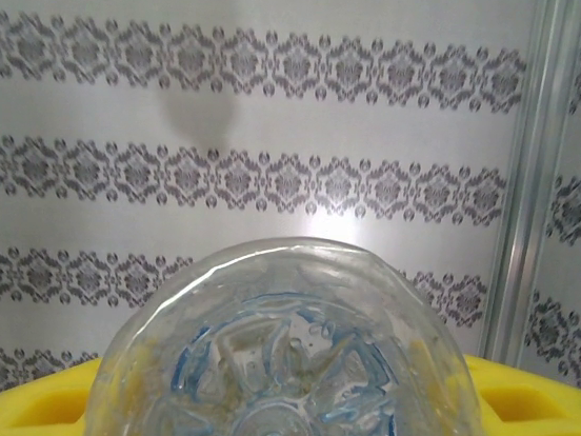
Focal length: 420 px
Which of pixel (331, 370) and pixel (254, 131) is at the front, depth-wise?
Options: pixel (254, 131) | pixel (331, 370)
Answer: pixel (331, 370)
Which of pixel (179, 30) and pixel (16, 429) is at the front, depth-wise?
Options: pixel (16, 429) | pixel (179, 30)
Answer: pixel (16, 429)
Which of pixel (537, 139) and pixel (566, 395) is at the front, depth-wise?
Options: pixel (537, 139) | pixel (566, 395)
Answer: pixel (566, 395)
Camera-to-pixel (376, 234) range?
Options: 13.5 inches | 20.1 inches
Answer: 20.1 inches
